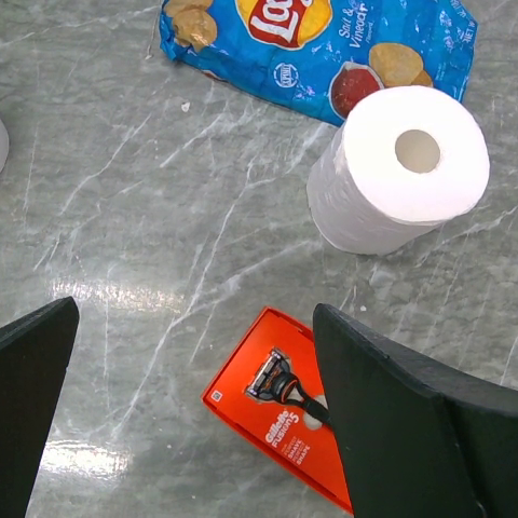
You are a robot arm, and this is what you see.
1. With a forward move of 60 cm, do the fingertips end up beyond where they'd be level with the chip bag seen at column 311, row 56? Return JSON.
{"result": true}
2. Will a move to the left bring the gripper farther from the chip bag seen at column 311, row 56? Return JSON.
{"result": true}
